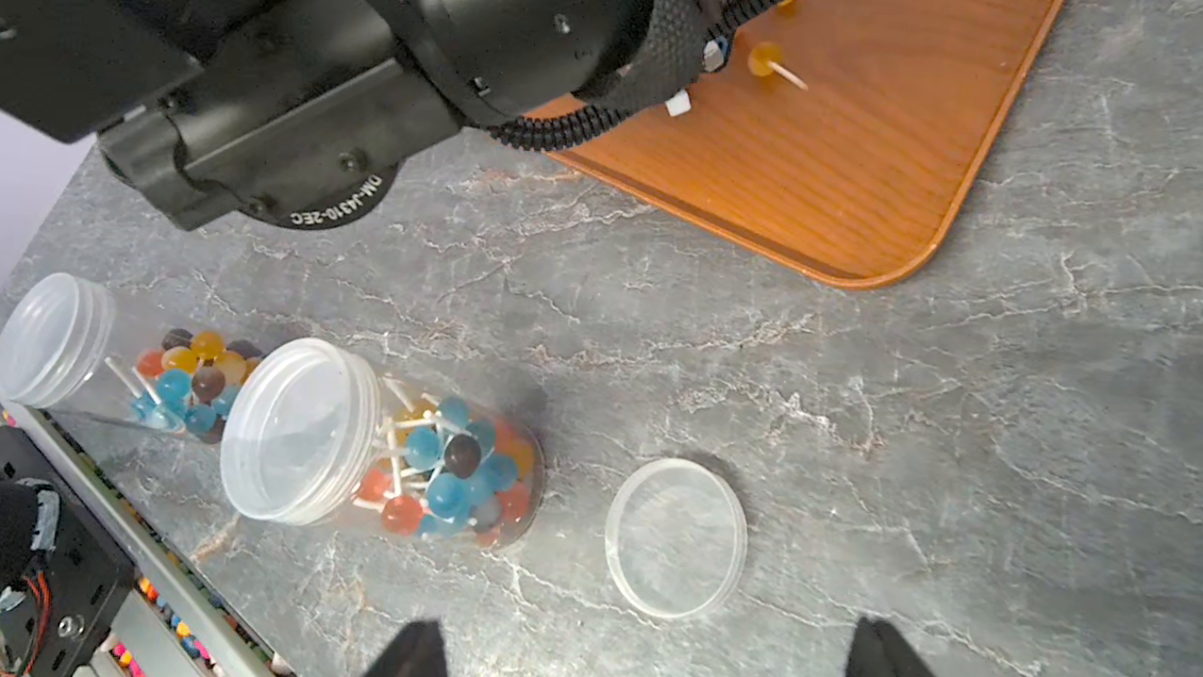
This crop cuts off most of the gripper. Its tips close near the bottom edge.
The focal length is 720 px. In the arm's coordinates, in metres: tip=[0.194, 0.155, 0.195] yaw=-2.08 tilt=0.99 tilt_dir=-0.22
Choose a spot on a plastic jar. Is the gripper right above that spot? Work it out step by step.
Plastic jar: at (347, 449)
Going straight down, the gripper lands at: (855, 659)
Offset right in the image ~ -0.132 m
Offset up in the image ~ 0.054 m
Image right, in the arm's axes = (cos(yaw), sin(yaw)) = (cos(-2.08), sin(-2.08)) = (-0.487, -0.873)
Image up, in the arm's axes = (-sin(yaw), cos(yaw)) = (0.873, -0.487)
Move = offset right * image right + offset up * image up = -0.132 * (-0.487, -0.873) + 0.054 * (0.873, -0.487) = (0.111, 0.089) m
Goal = tip + move = (0.194, 0.155) + (0.111, 0.089) = (0.305, 0.244) m
Length of the move = sqrt(0.111**2 + 0.089**2) = 0.142 m
Lined up (within 0.02 m)? 0.142 >= 0.02, so no
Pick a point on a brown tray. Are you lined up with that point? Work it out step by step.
Brown tray: at (829, 175)
Going straight down, the gripper lands at: (855, 659)
Offset right in the image ~ 0.013 m, ignoring height (the point only appears left of the landing spot because of the viewpoint)
Offset up in the image ~ 0.177 m
Image right, in the arm's axes = (cos(yaw), sin(yaw)) = (cos(-2.08), sin(-2.08)) = (-0.487, -0.873)
Image up, in the arm's axes = (-sin(yaw), cos(yaw)) = (0.873, -0.487)
Move = offset right * image right + offset up * image up = 0.013 * (-0.487, -0.873) + 0.177 * (0.873, -0.487) = (0.148, -0.098) m
Goal = tip + move = (0.194, 0.155) + (0.148, -0.098) = (0.342, 0.057) m
Length of the move = sqrt(0.148**2 + (-0.098)**2) = 0.178 m
Lined up (within 0.02 m)? 0.178 >= 0.02, so no
